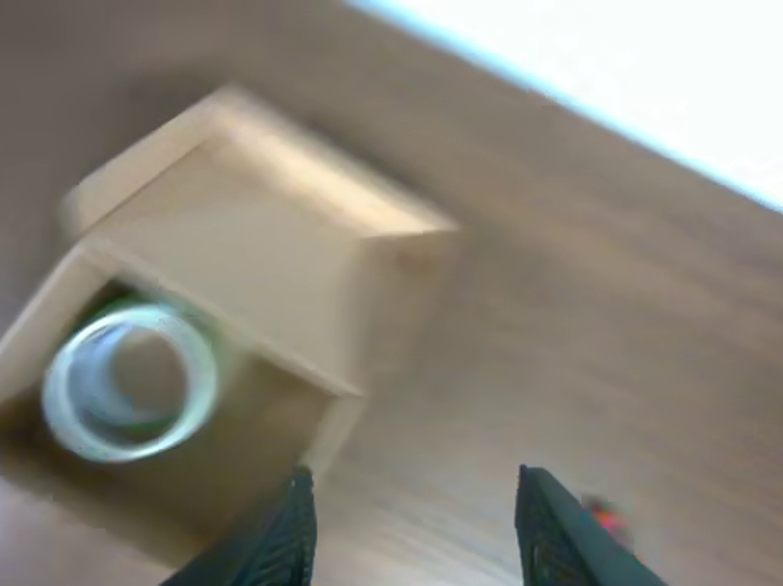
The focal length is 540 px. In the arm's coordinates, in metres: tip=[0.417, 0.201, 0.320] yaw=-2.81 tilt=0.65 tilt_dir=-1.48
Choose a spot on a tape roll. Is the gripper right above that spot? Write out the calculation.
Tape roll: pixel (126, 383)
Spot straight below the gripper: (344, 422)
Offset right in the image ≈ -0.158 m
Offset up in the image ≈ 0.027 m
Image right, in the arm's axes = (cos(yaw), sin(yaw)) = (cos(-2.81), sin(-2.81)) = (-0.946, -0.326)
Image up, in the arm's axes = (-sin(yaw), cos(yaw)) = (0.326, -0.946)
Move = offset right * image right + offset up * image up = -0.158 * (-0.946, -0.326) + 0.027 * (0.326, -0.946) = (0.158, 0.026) m
Goal = tip + move = (0.417, 0.201) + (0.158, 0.026) = (0.575, 0.227) m
Distance to move = sqrt(0.158^2 + 0.026^2) = 0.160 m
Lined up (within 0.02 m)? 0.160 >= 0.02, so no
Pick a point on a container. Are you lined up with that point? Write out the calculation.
Container: pixel (251, 231)
Spot straight below the gripper: (344, 422)
Offset right in the image ≈ -0.066 m
Offset up in the image ≈ 0.123 m
Image right, in the arm's axes = (cos(yaw), sin(yaw)) = (cos(-2.81), sin(-2.81)) = (-0.946, -0.326)
Image up, in the arm's axes = (-sin(yaw), cos(yaw)) = (0.326, -0.946)
Move = offset right * image right + offset up * image up = -0.066 * (-0.946, -0.326) + 0.123 * (0.326, -0.946) = (0.103, -0.095) m
Goal = tip + move = (0.417, 0.201) + (0.103, -0.095) = (0.520, 0.106) m
Distance to move = sqrt(0.103^2 + (-0.095)^2) = 0.140 m
Lined up (within 0.02 m)? 0.140 >= 0.02, so no
